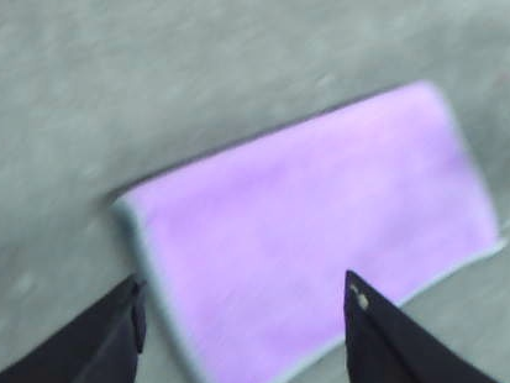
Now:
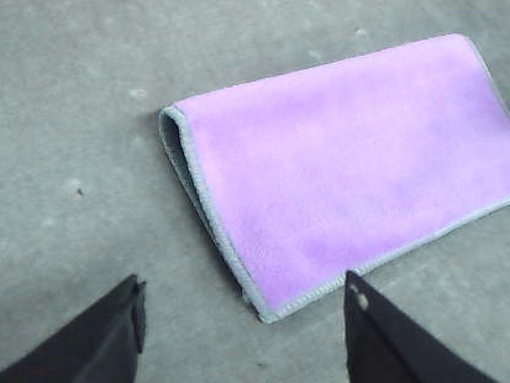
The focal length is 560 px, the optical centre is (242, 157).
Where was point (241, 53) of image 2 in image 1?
[201, 114]
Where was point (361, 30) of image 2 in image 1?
[328, 76]
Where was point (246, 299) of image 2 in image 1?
out of view
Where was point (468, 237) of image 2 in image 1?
[430, 302]
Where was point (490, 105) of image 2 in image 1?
[457, 155]
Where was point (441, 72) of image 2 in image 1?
[407, 124]
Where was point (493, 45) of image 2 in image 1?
[462, 82]
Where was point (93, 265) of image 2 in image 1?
hidden
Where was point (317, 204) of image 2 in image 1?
[279, 285]
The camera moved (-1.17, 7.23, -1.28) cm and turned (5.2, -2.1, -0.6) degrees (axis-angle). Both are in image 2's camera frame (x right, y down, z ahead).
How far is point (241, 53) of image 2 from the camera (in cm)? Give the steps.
Match in image 1: (201, 114)
Lens distortion: small
With the camera's turn undone = (201, 114) rotated by (-5.2, 2.1, 0.6) degrees = (222, 165)
Disparity in y = 165 - 53 = 112 px
Pixels from centre = 165 - 157 = 8 px
Depth = (focal length * move down - pixels from centre * move ahead) / disparity = (560 * 7.23 - 8 * (-1.28)) / 112 = (4048.8 - (-10.24)) / 112 = 4059.04 / 112 = 36.2 cm
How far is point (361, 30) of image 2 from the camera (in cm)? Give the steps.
Match in image 1: (328, 76)
Lens distortion: small
With the camera's turn undone = (328, 76) rotated by (-5.2, 2.1, 0.6) degrees = (349, 128)
Disparity in y = 128 - 30 = 98 px
Pixels from centre = 128 - 157 = -29 px
Depth = (focal length * move down - pixels from centre * move ahead) / disparity = (560 * 7.23 - (-29) * (-1.28)) / 98 = (4048.8 - 37.12) / 98 = 4011.68 / 98 = 40.9 cm
